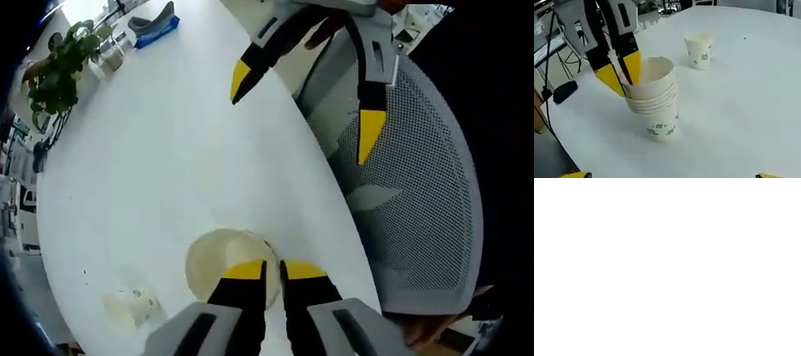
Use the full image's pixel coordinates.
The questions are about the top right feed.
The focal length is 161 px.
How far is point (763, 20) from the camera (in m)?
0.672
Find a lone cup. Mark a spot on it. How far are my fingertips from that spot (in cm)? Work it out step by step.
Where the fingertips would meet: pixel (686, 161), depth ~ 12.8 cm
Lone cup: pixel (699, 50), depth ~ 35.6 cm
Ahead = object depth - fingertip depth = 35.6 - 12.8 = 22.8 cm
Right of the fingertips ~ 4.9 cm
Down from the fingertips ~ -16.2 cm
Distance = sqrt(ahead**2 + right**2 + down**2) = sqrt(22.8**2 + 4.9**2 + (-16.2)**2) = 28.4 cm
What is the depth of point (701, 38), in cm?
35.7
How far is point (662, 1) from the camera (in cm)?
433.6
